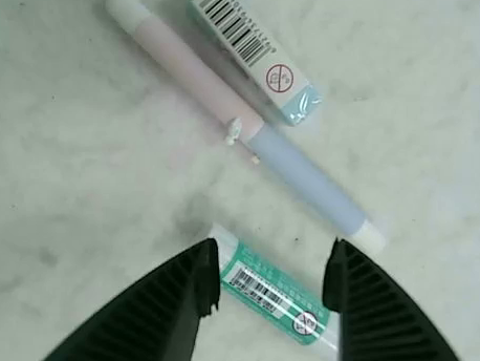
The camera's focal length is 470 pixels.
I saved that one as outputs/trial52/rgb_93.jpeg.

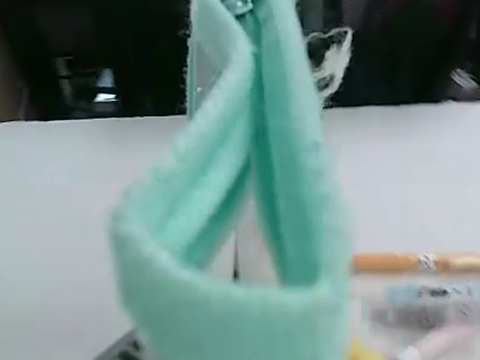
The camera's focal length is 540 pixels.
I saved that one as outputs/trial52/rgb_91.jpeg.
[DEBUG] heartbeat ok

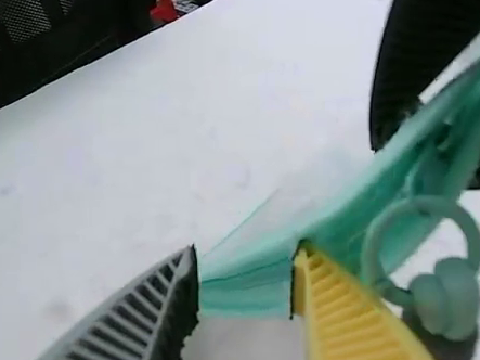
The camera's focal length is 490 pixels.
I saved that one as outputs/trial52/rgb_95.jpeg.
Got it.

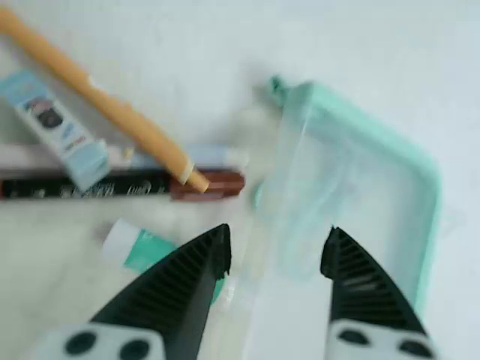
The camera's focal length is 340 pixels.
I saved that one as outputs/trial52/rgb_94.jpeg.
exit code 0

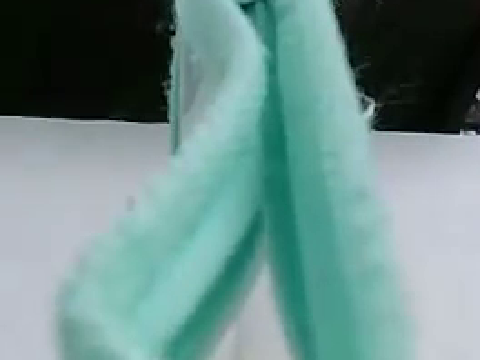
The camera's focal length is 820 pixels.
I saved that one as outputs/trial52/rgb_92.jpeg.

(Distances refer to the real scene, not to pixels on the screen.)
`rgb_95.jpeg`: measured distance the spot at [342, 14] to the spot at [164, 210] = 30 cm.
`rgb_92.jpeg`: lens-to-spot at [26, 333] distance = 35 cm.
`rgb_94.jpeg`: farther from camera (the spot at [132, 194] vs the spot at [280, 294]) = The spot at [280, 294].
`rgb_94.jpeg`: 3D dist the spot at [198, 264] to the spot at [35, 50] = 13 cm.
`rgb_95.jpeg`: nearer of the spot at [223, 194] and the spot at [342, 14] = The spot at [223, 194].
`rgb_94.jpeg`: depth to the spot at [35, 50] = 16 cm.
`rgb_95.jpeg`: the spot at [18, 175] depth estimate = 39 cm.
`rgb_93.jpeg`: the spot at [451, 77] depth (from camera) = 19 cm.
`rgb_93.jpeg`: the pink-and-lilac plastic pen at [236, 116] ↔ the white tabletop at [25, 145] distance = 8 cm.
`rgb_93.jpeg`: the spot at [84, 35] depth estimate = 18 cm.
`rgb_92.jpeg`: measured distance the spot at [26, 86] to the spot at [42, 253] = 31 cm.
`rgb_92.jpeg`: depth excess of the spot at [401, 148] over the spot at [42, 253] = 13 cm.
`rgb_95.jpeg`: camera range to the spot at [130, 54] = 50 cm.
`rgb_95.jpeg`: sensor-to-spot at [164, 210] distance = 34 cm.
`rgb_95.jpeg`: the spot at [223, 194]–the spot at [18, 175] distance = 17 cm.
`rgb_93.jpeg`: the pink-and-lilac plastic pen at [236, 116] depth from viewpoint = 18 cm.
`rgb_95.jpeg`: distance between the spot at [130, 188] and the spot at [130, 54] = 20 cm.
